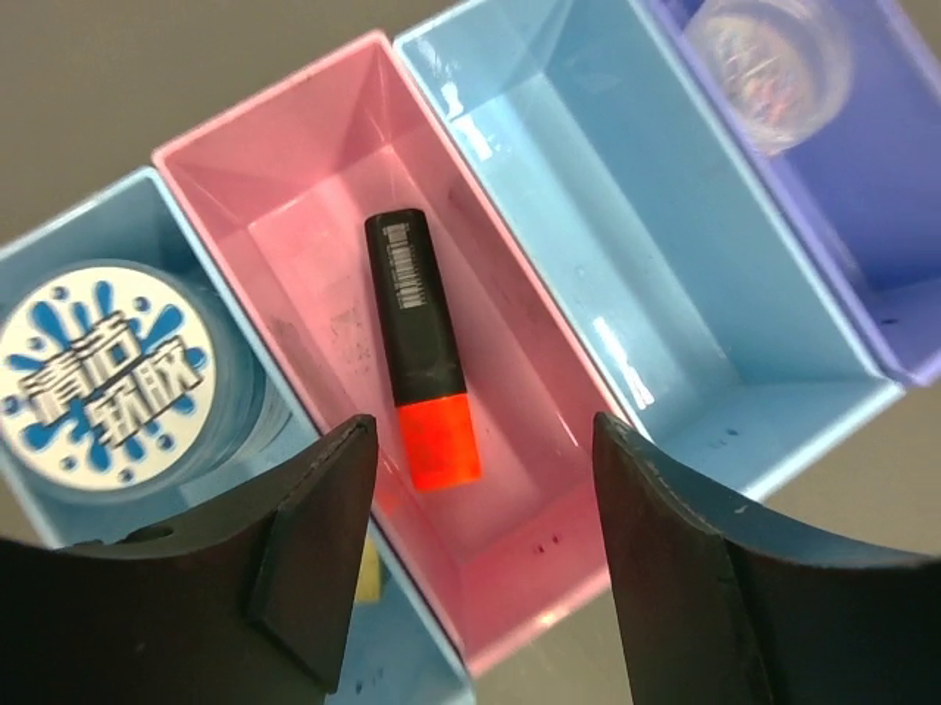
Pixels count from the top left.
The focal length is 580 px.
[INFO] the pink tray @ 280,179 breadth: 73 millimeters
[INFO] 3D distance between the light blue tray @ 730,356 and the orange-and-black highlighter @ 430,388: 125 millimeters
[INFO] the orange-and-black highlighter span: 104 millimeters
[INFO] longest extent of the pink tray @ 280,179: 167 millimeters
[INFO] the orange-and-black highlighter width (real): 25 millimeters
[INFO] depth reading for the pink tray @ 280,179: 206 millimeters
